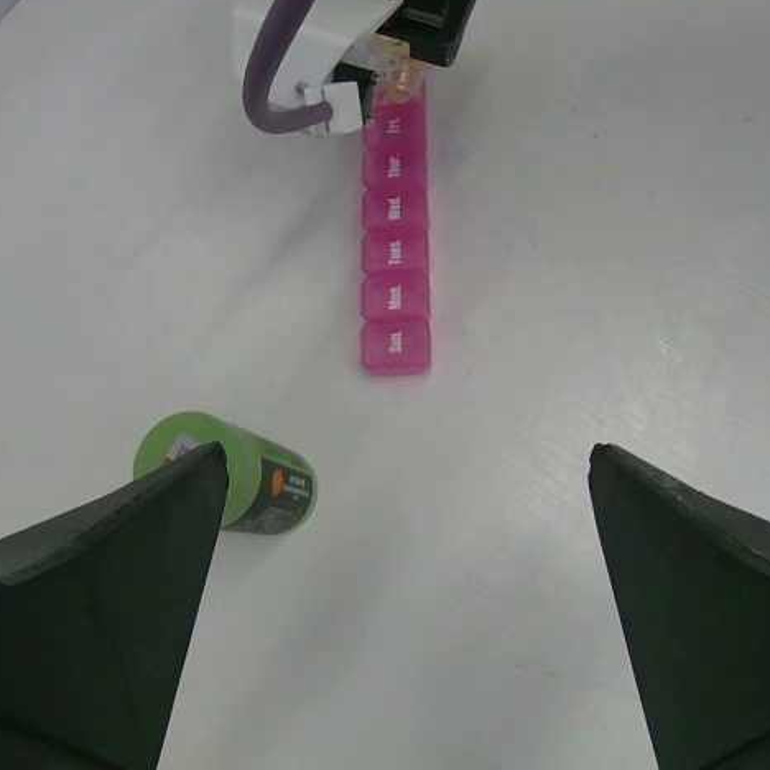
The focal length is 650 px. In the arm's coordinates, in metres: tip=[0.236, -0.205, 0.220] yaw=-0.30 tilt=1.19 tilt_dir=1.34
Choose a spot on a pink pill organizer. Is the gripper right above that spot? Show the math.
Pink pill organizer: at (397, 296)
Spot straight below the gripper: (480, 529)
Offset right in the image: about -0.040 m
Offset up in the image: about 0.127 m
Image right, in the arm's axes = (cos(yaw), sin(yaw)) = (cos(-0.30), sin(-0.30)) = (0.955, -0.296)
Image up, in the arm's axes = (-sin(yaw), cos(yaw)) = (0.296, 0.955)
Move = offset right * image right + offset up * image up = -0.040 * (0.955, -0.296) + 0.127 * (0.296, 0.955) = (-0.001, 0.133) m
New position = tip + move = (0.236, -0.205) + (-0.001, 0.133) = (0.235, -0.072) m
Length of the move = sqrt((-0.001)^2 + 0.133^2) = 0.133 m
Lined up (within 0.02 m)? 0.133 >= 0.02, so no
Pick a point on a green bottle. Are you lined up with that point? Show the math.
Green bottle: at (272, 489)
Spot straight below the gripper: (480, 529)
Offset right in the image: about -0.090 m
Offset up in the image: about 0.015 m
Image right, in the arm's axes = (cos(yaw), sin(yaw)) = (cos(-0.30), sin(-0.30)) = (0.955, -0.296)
Image up, in the arm's axes = (-sin(yaw), cos(yaw)) = (0.296, 0.955)
Move = offset right * image right + offset up * image up = -0.090 * (0.955, -0.296) + 0.015 * (0.296, 0.955) = (-0.082, 0.041) m
New position = tip + move = (0.236, -0.205) + (-0.082, 0.041) = (0.154, -0.164) m
Length of the move = sqrt((-0.082)^2 + 0.041^2) = 0.092 m
Lined up (within 0.02 m)? 0.092 >= 0.02, so no
